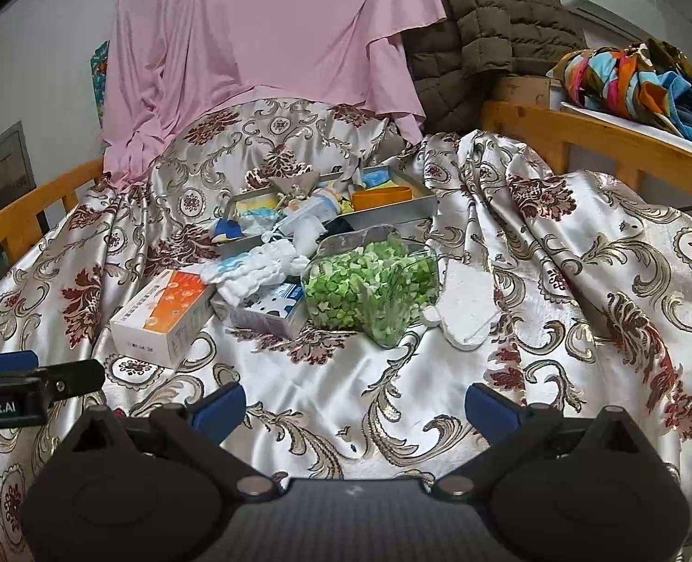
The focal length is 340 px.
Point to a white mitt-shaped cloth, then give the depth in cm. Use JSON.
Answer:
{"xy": [467, 305], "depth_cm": 30.3}

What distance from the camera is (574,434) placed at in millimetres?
68

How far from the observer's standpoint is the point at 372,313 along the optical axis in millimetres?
320

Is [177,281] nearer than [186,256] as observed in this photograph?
Yes

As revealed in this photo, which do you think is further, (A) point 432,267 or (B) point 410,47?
(B) point 410,47

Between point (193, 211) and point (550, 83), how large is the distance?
2.603ft

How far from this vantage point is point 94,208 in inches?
24.02

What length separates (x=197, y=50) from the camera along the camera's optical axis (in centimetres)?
93.9

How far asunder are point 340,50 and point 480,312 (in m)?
1.099

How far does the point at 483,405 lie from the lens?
10.8cm

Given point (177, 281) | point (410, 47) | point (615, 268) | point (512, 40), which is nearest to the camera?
point (615, 268)

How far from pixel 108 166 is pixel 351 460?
40.63 inches

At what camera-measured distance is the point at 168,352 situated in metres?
0.292

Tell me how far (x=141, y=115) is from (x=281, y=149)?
0.724 metres

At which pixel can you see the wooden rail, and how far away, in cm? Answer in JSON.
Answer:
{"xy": [583, 134], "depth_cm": 45.1}

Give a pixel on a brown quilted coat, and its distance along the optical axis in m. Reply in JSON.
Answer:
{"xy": [491, 33], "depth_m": 0.589}

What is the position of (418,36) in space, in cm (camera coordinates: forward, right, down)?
(76.1, 19.3, -68.6)

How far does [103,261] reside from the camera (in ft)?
1.360

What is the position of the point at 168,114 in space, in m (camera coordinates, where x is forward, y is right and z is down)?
(0.972, -0.614, -0.587)

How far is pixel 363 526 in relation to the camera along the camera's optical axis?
43 mm
